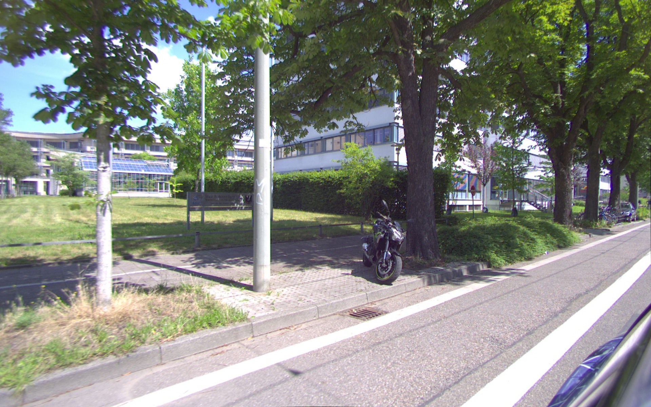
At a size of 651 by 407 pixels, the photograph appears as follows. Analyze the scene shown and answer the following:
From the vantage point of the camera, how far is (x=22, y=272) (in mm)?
6311

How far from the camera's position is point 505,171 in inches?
995

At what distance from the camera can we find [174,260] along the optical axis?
7672mm

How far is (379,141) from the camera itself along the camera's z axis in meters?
28.2

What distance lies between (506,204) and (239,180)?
93.2ft

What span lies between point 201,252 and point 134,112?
4.83m

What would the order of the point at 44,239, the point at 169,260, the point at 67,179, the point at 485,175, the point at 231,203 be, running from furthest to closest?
the point at 67,179
the point at 485,175
the point at 231,203
the point at 44,239
the point at 169,260

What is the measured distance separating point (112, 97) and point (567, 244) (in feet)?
45.3

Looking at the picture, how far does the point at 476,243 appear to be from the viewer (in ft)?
28.5

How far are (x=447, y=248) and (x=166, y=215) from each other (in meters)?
16.6

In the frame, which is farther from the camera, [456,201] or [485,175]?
[456,201]

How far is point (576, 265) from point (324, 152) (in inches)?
1043

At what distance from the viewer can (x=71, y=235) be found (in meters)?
10.4

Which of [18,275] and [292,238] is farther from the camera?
[292,238]

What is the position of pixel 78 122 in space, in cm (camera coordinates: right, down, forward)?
(-284, -87, 393)

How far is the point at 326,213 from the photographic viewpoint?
23849 millimetres

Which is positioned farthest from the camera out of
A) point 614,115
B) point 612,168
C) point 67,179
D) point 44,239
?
point 67,179

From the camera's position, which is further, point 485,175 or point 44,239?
point 485,175

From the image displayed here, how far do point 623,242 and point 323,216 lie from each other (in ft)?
47.2

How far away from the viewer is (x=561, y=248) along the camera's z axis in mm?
11055

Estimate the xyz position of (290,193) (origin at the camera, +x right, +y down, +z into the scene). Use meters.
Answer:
(-2.47, -0.45, 26.96)

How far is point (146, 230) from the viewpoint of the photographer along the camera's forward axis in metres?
12.0

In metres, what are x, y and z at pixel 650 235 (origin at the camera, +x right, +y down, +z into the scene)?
(14.10, 1.47, 14.43)
